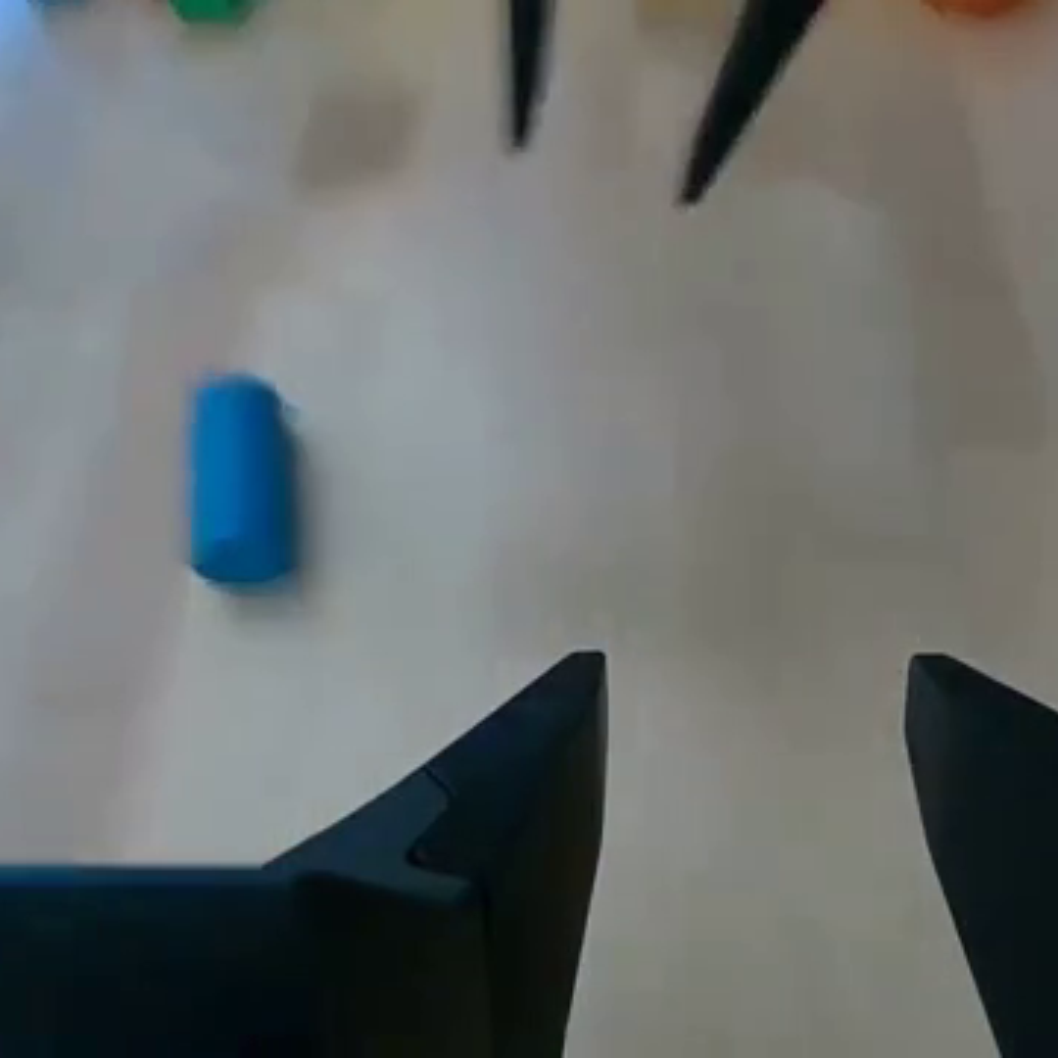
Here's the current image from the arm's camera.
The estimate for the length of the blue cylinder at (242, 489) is 2.6 in.
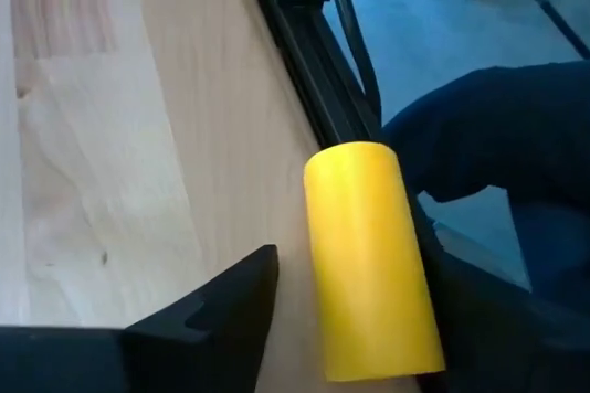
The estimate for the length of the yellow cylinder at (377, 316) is 2.4 in.
